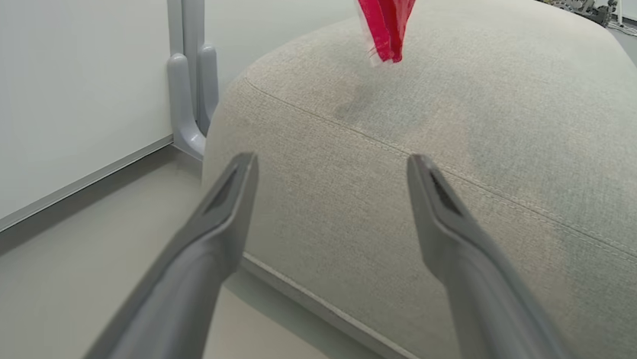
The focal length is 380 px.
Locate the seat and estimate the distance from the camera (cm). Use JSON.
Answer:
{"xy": [519, 134], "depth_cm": 34.9}

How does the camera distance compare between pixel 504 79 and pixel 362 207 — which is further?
pixel 504 79

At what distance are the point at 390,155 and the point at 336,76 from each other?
0.370 ft

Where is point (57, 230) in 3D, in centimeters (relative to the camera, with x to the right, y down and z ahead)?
(-41.8, 8.2, 59.8)

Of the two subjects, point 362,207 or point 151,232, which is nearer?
point 362,207

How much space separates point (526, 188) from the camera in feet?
1.040

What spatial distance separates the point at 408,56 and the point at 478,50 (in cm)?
11.8

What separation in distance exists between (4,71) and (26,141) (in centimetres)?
10.0

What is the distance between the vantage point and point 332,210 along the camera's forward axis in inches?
14.62

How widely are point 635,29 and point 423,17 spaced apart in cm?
397.2

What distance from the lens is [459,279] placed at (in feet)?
0.256

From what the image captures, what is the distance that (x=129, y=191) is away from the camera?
0.685 meters

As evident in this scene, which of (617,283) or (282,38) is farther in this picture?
(282,38)

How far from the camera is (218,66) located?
72.9cm

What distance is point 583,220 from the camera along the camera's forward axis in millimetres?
303

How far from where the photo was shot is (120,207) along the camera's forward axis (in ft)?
2.147

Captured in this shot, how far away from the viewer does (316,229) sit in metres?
0.392

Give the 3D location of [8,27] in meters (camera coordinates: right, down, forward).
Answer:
(-0.354, -0.172, 0.399)
